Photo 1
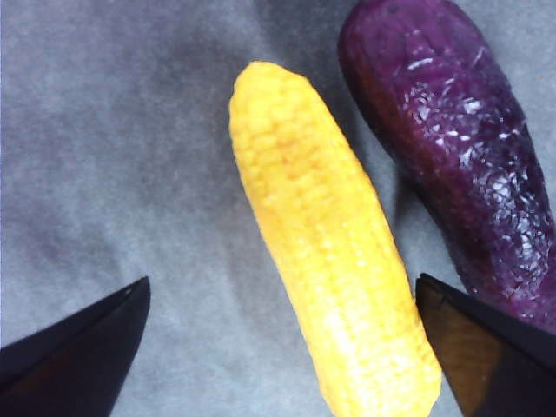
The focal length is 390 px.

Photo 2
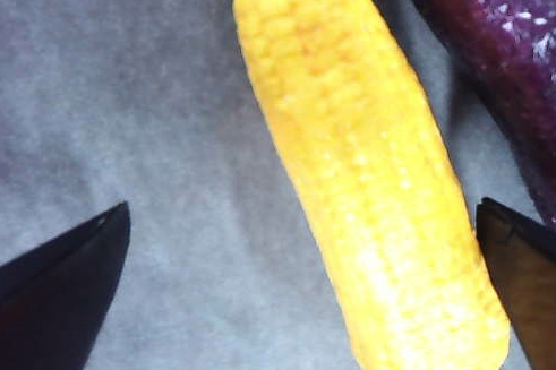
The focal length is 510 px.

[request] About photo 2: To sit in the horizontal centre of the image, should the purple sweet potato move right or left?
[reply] Left
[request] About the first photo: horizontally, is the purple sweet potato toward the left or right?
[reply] Right
